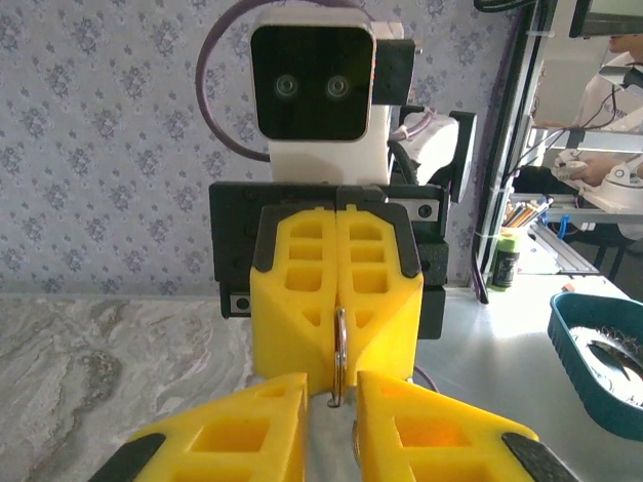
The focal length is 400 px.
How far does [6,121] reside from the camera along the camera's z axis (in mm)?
659

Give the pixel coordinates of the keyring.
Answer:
[338, 345]

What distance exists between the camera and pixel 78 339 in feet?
2.041

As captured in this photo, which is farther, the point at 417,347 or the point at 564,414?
the point at 417,347

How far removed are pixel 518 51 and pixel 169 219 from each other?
0.643 m

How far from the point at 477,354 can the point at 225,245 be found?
1.835 ft

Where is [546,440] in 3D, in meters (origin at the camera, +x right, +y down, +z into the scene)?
(0.277, 0.246, 0.486)

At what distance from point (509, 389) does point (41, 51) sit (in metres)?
0.854

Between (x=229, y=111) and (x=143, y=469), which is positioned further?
(x=229, y=111)

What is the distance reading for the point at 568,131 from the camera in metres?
0.644

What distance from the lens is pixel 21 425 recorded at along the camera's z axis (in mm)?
486

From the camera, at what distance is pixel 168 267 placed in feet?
2.584

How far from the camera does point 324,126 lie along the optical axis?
15.0 centimetres

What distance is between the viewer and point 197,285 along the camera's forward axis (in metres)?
0.806

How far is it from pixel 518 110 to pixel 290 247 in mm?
628

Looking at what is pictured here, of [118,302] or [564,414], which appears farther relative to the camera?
[118,302]

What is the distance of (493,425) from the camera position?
0.214 ft

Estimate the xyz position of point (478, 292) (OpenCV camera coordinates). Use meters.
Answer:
(0.295, 0.097, 0.751)
